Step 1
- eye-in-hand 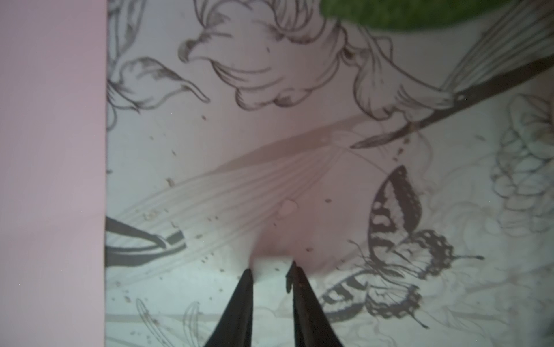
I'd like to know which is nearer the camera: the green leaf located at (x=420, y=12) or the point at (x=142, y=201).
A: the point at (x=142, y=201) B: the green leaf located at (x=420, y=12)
B

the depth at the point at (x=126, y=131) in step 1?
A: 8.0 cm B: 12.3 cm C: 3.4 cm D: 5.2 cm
A

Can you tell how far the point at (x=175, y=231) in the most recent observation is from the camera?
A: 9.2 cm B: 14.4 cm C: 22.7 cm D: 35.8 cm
A

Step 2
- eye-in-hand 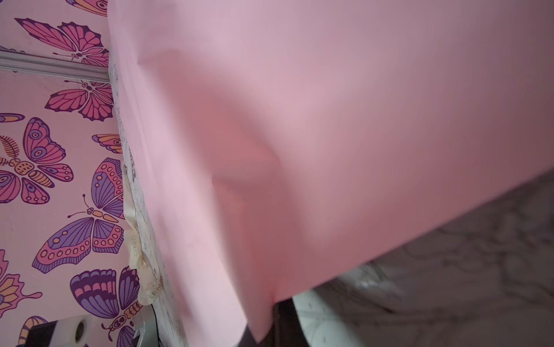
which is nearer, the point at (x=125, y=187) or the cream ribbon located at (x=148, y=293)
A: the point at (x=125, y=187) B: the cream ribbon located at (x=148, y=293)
B

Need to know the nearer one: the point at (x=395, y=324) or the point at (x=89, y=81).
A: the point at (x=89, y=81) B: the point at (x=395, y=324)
B

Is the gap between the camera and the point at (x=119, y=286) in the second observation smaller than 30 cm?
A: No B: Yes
A

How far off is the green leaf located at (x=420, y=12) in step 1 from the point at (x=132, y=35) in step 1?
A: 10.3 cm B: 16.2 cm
A

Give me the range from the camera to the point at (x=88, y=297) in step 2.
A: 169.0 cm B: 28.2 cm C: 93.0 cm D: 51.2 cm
D

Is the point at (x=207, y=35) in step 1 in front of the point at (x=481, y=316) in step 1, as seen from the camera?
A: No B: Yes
B

